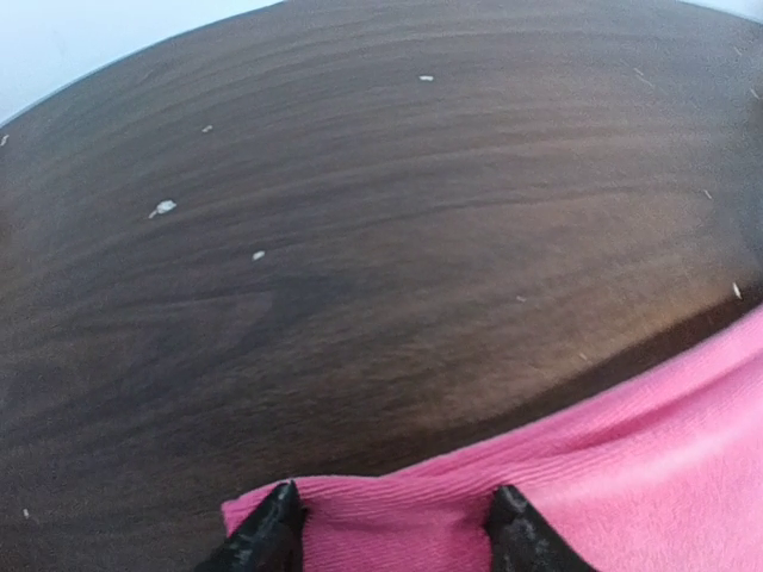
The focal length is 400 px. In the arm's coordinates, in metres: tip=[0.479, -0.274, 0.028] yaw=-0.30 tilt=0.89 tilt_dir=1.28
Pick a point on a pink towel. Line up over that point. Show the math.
Pink towel: at (645, 473)
Spot straight below the gripper: (395, 506)
Gap right in the image ≈ 0.074 m
Gap up in the image ≈ 0.002 m
Image right, in the arm's axes = (cos(yaw), sin(yaw)) = (cos(-0.30), sin(-0.30)) = (0.955, -0.296)
Image up, in the arm's axes = (-sin(yaw), cos(yaw)) = (0.296, 0.955)
Move = gap right × image right + gap up × image up = 0.074 × (0.955, -0.296) + 0.002 × (0.296, 0.955) = (0.071, -0.020) m
Goal = tip + move = (0.479, -0.274) + (0.071, -0.020) = (0.550, -0.294) m
Distance to move = √(0.071² + (-0.020)²) = 0.074 m
Already lined up (within 0.02 m)? 0.074 ≥ 0.02, so no
